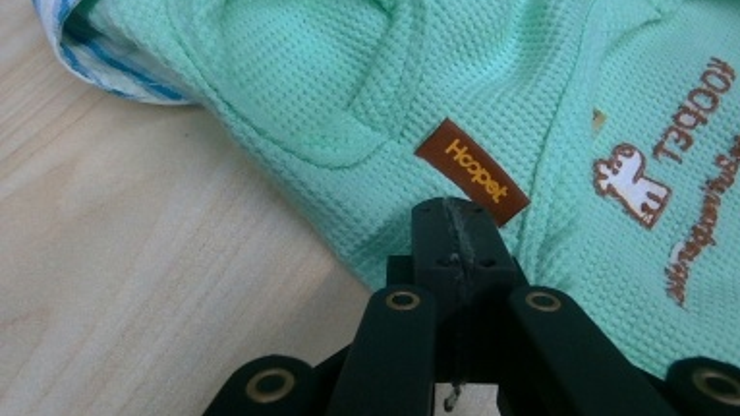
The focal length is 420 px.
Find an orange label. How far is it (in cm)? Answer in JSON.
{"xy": [474, 171], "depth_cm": 10.7}
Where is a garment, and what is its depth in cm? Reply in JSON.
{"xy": [628, 91], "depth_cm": 13.7}
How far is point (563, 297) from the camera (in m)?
0.071
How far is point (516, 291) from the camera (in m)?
0.072
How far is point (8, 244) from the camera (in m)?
0.101
